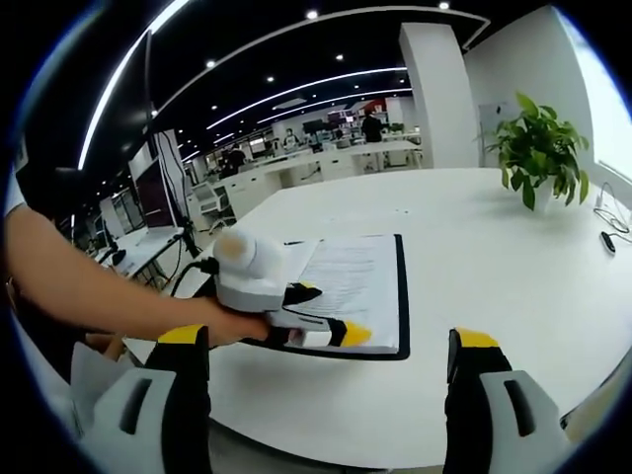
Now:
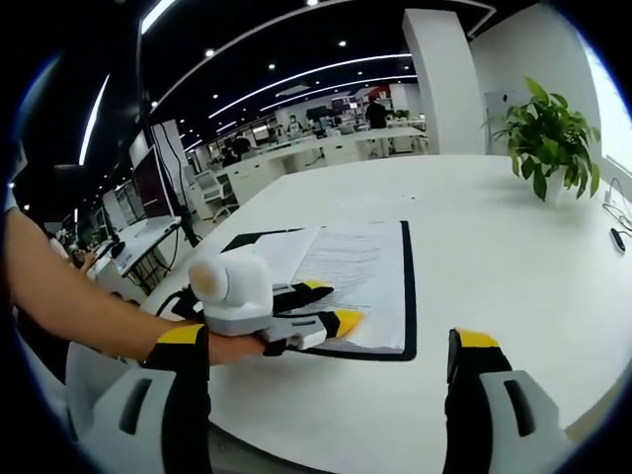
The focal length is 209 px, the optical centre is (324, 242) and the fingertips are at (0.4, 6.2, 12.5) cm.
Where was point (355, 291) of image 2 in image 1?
[353, 300]
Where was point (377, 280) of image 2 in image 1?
[373, 290]
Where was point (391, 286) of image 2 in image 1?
[385, 295]
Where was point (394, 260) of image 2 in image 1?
[388, 270]
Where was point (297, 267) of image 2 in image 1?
[298, 277]
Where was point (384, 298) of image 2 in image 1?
[380, 305]
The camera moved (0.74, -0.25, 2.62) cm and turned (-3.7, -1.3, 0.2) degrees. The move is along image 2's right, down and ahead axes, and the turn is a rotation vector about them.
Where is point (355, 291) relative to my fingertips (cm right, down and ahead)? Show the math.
Same point in image 1: (353, 300)
Lens distortion: small
Corrected for the turn = (353, 300) rotated by (3.7, 1.3, -0.2) degrees = (358, 286)
Shift in y = 286 - 291 = -5 px, too small to triangulate
Estimated depth: about 29.4 cm
Right of the camera: about 4.6 cm
Down from the camera: about 7.1 cm
From the fingertips = (right, down, depth) - fingertips = (4.6, 7.1, 29.4) - (0.4, 6.2, 12.5) = (4.2, 0.9, 16.9) cm
Between the fingers? no
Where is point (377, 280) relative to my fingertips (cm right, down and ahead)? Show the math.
Same point in image 1: (373, 290)
Lens distortion: small
Corrected for the turn = (373, 290) rotated by (3.7, 1.3, -0.2) degrees = (378, 276)
Shift in y = 276 - 280 = -4 px, too small to triangulate
Estimated depth: about 30.0 cm
Right of the camera: about 7.9 cm
Down from the camera: about 5.7 cm
From the fingertips = (right, down, depth) - fingertips = (7.9, 5.7, 30.0) - (0.4, 6.2, 12.5) = (7.5, -0.5, 17.5) cm
Between the fingers? no
